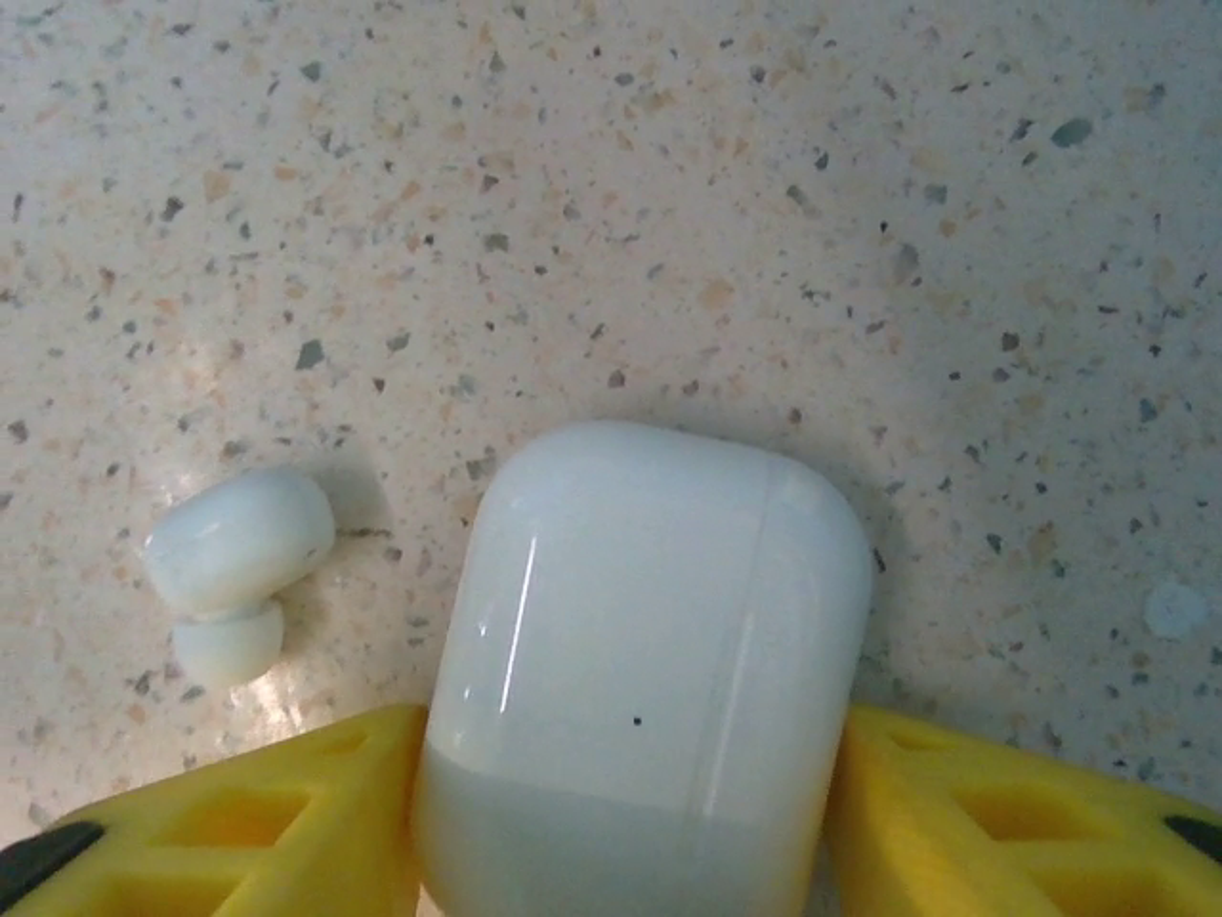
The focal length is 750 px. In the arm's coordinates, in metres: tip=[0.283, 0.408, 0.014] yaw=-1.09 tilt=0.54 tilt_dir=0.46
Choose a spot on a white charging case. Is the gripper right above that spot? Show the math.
White charging case: pixel (663, 606)
Spot straight below the gripper: (624, 744)
Offset right in the picture: about 0.004 m
Offset up in the picture: about 0.018 m
Picture right, in the arm's axes = (cos(yaw), sin(yaw)) = (cos(-1.09), sin(-1.09)) = (0.462, -0.887)
Picture up, in the arm's axes = (-sin(yaw), cos(yaw)) = (0.887, 0.462)
Move = offset right * picture right + offset up * picture up = 0.004 * (0.462, -0.887) + 0.018 * (0.887, 0.462) = (0.018, 0.005) m
New position = tip + move = (0.283, 0.408) + (0.018, 0.005) = (0.301, 0.413) m
Distance to move = sqrt(0.018^2 + 0.005^2) = 0.019 m
Lined up (within 0.02 m)? 0.019 < 0.02, so yes
